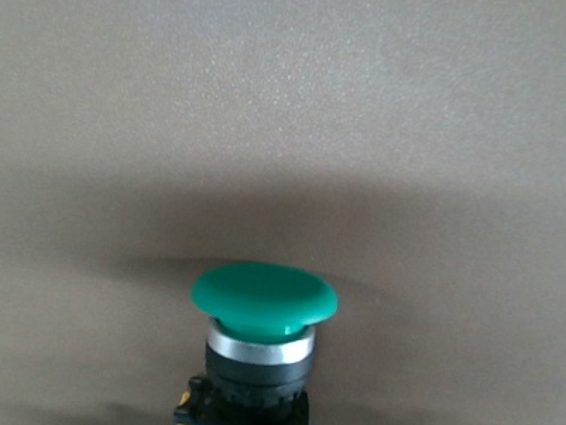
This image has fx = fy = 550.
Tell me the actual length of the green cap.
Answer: I'd guess 0.038 m.
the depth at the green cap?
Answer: The camera is 0.142 m from the green cap.
